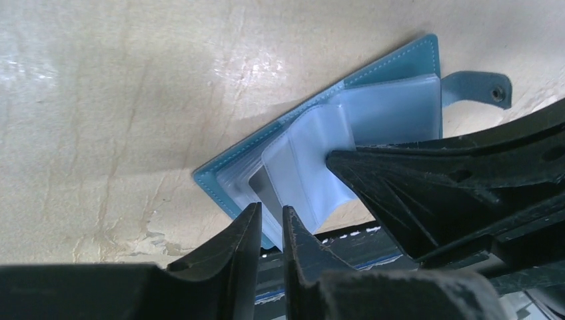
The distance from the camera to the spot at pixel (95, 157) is 133 mm.
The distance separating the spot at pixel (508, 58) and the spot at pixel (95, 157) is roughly 281 mm.
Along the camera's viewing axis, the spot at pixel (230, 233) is 100 mm out.
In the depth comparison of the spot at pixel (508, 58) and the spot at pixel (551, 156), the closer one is the spot at pixel (551, 156).
